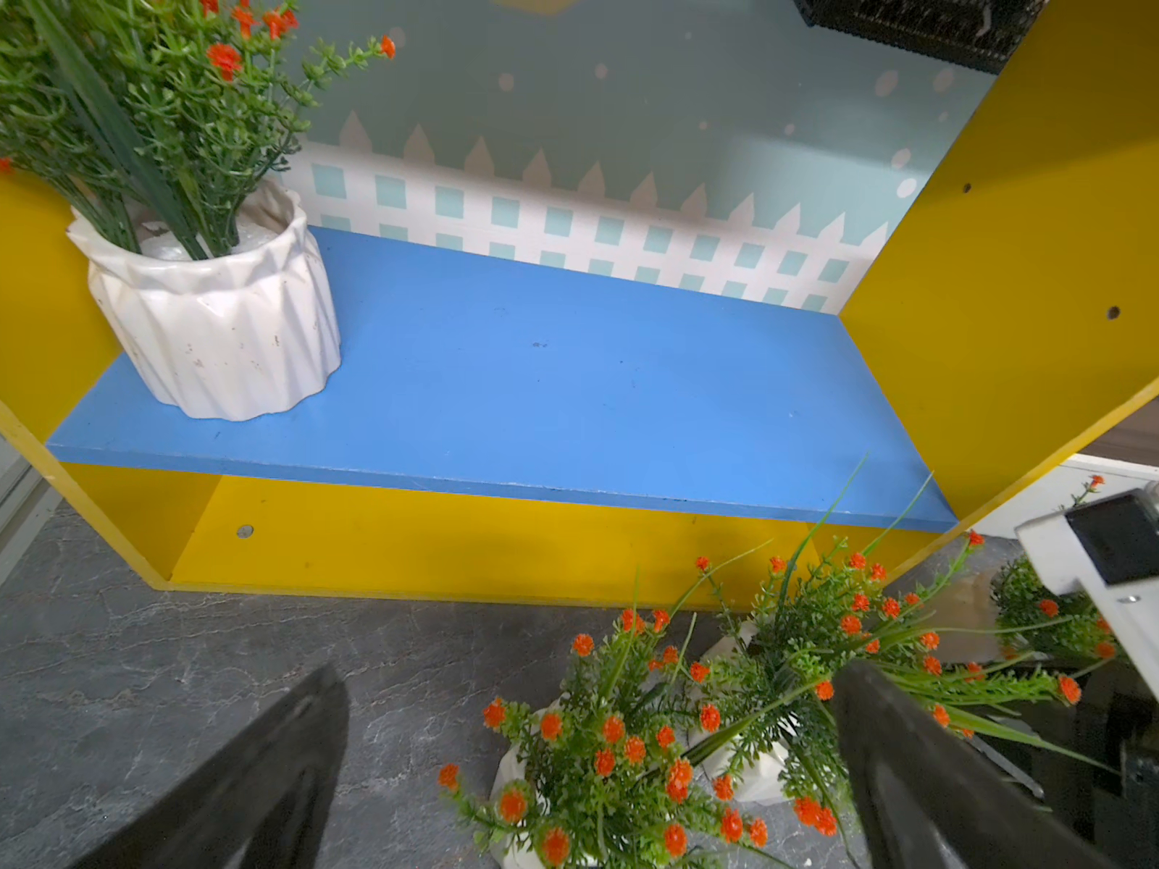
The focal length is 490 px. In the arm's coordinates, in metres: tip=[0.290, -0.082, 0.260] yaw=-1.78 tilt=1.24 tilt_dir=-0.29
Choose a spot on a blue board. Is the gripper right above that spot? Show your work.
Blue board: at (520, 381)
Going straight down, the gripper lands at: (527, 786)
Offset right in the picture: about -0.018 m
Offset up in the picture: about 0.195 m
Picture right, in the arm's axes = (cos(yaw), sin(yaw)) = (cos(-1.78), sin(-1.78)) = (-0.208, -0.978)
Picture up, in the arm's axes = (-sin(yaw), cos(yaw)) = (0.978, -0.208)
Move = offset right * picture right + offset up * picture up = -0.018 * (-0.208, -0.978) + 0.195 * (0.978, -0.208) = (0.194, -0.023) m
New position = tip + move = (0.290, -0.082) + (0.194, -0.023) = (0.484, -0.105) m
Length of the move = sqrt(0.194^2 + (-0.023)^2) = 0.195 m
Lined up (within 0.02 m)? 0.195 >= 0.02, so no
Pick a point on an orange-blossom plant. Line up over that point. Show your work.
Orange-blossom plant: at (607, 801)
Going straight down, the gripper lands at: (527, 786)
Offset right in the picture: about 0.028 m
Offset up in the picture: about -0.003 m
Picture right, in the arm's axes = (cos(yaw), sin(yaw)) = (cos(-1.78), sin(-1.78)) = (-0.208, -0.978)
Picture up, in the arm's axes = (-sin(yaw), cos(yaw)) = (0.978, -0.208)
Move = offset right * picture right + offset up * picture up = 0.028 * (-0.208, -0.978) + (-0.003) * (0.978, -0.208) = (-0.009, -0.027) m
New position = tip + move = (0.290, -0.082) + (-0.009, -0.027) = (0.281, -0.109) m
Length of the move = sqrt((-0.009)^2 + (-0.027)^2) = 0.028 m
Lined up before moving (within 0.02 m)? 0.028 >= 0.02, so no
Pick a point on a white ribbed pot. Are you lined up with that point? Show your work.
White ribbed pot: at (226, 327)
Going straight down, the gripper lands at: (527, 786)
Offset right in the picture: about -0.144 m
Offset up in the picture: about 0.141 m
Picture right, in the arm's axes = (cos(yaw), sin(yaw)) = (cos(-1.78), sin(-1.78)) = (-0.208, -0.978)
Picture up, in the arm's axes = (-sin(yaw), cos(yaw)) = (0.978, -0.208)
Move = offset right * picture right + offset up * picture up = -0.144 * (-0.208, -0.978) + 0.141 * (0.978, -0.208) = (0.168, 0.112) m
New position = tip + move = (0.290, -0.082) + (0.168, 0.112) = (0.458, 0.030) m
Length of the move = sqrt(0.168^2 + 0.112^2) = 0.202 m
Lined up (within 0.02 m)? 0.202 >= 0.02, so no
